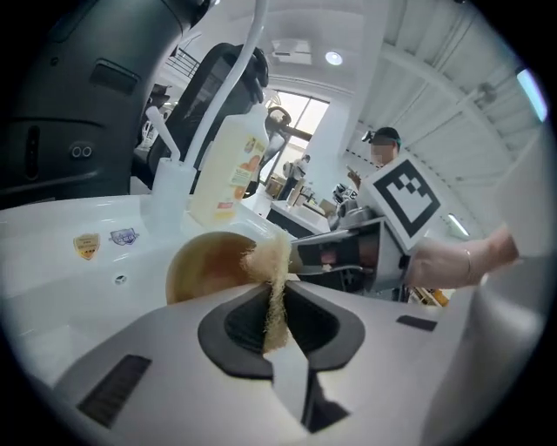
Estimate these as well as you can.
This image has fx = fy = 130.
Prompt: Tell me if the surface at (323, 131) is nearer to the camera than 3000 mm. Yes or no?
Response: No.

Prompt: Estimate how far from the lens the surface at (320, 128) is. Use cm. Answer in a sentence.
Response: From the viewpoint of this photo, the surface at (320, 128) is 388.4 cm away.

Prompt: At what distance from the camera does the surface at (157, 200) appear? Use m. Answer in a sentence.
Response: The camera is separated from the surface at (157, 200) by 0.145 m.

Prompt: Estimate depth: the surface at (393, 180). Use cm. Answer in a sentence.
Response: The range from the camera to the surface at (393, 180) is 8.2 cm.

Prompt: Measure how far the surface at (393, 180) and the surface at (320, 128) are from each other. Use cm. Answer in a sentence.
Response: The distance from the surface at (393, 180) to the surface at (320, 128) is 511.3 cm.

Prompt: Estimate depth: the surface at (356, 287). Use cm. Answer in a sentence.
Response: In this image, the depth of the surface at (356, 287) is roughly 10.5 cm.

